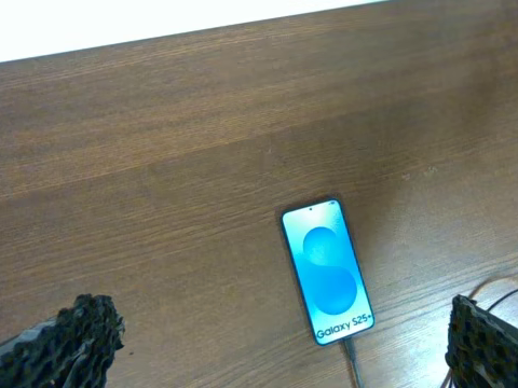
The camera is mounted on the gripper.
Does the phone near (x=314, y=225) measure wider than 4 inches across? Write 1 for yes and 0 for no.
0
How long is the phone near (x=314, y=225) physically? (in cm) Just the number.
15.6
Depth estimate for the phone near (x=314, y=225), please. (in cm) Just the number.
41.5
